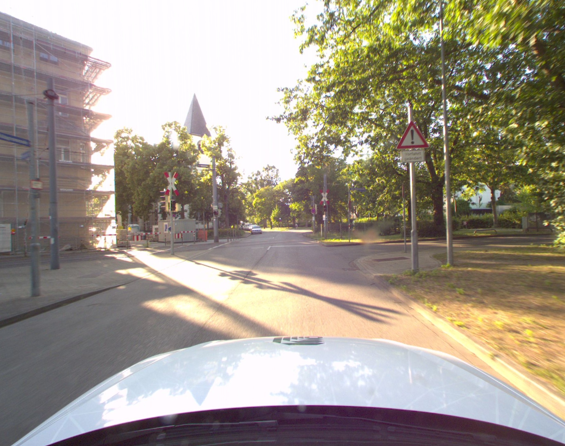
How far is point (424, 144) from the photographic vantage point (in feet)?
25.3

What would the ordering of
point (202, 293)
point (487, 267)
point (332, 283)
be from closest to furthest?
point (202, 293) < point (332, 283) < point (487, 267)

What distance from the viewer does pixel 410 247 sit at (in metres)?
15.7

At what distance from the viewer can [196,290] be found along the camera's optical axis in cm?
761

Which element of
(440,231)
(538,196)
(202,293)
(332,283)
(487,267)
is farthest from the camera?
(440,231)

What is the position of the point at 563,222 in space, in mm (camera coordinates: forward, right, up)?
(10391, 9981, 5)

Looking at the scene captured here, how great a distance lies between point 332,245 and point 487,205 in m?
49.8

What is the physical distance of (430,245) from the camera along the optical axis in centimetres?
1611

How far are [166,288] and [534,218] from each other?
84.3 feet

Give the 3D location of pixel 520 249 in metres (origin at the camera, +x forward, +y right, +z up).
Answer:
(11.36, 9.20, -1.01)

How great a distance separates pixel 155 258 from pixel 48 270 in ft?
14.3

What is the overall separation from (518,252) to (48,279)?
1587cm

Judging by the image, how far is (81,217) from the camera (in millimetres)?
24168

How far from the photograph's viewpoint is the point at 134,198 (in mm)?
48175

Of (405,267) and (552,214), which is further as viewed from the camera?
(552,214)

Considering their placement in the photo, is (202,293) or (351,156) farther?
(351,156)

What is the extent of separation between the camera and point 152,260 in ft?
49.0

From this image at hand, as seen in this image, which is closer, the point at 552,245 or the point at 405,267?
the point at 405,267

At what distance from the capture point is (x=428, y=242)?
17864 mm

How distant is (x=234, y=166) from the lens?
4902cm

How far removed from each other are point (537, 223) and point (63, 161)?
34.4 meters

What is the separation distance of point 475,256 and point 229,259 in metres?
9.85

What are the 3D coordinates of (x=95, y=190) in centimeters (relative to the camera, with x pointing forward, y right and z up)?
(2348, -1404, 242)
